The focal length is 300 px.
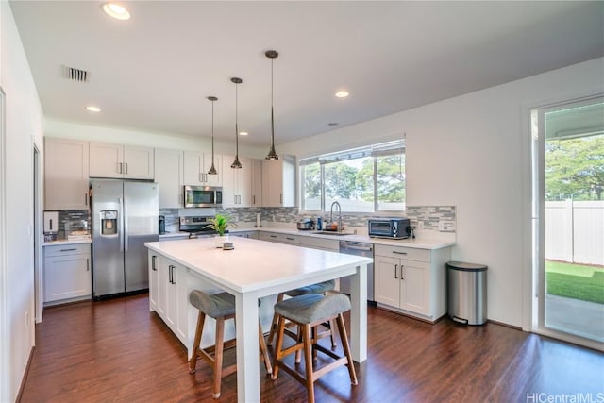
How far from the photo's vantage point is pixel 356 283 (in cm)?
242

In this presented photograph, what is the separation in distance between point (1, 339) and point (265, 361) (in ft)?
5.32

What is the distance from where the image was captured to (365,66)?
2.67 metres

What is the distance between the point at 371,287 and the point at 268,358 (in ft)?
6.21

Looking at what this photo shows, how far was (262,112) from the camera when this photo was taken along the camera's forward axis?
401 cm

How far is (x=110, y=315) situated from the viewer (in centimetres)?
351

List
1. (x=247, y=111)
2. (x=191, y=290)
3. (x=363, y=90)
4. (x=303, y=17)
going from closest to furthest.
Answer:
1. (x=303, y=17)
2. (x=191, y=290)
3. (x=363, y=90)
4. (x=247, y=111)

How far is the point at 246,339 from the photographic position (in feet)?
5.64

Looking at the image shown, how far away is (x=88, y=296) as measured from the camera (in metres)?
4.11

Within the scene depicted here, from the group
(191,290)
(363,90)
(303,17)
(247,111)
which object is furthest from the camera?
(247,111)

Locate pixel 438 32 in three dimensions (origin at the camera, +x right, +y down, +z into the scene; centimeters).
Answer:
(99, -123, 215)

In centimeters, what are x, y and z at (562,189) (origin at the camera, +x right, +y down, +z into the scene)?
(254, -12, 288)

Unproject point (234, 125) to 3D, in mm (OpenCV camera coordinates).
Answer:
(-1072, -1200, 4695)

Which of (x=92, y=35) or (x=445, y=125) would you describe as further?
(x=445, y=125)

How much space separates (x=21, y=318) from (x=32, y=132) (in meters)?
1.74

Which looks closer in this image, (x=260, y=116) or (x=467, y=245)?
(x=467, y=245)

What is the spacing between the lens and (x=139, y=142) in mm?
4992

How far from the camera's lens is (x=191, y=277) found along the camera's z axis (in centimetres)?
251

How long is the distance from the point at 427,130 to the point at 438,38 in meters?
1.71

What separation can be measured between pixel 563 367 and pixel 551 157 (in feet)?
6.24

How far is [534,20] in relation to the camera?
204 cm

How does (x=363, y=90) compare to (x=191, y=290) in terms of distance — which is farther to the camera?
(x=363, y=90)

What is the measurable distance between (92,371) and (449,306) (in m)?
3.49
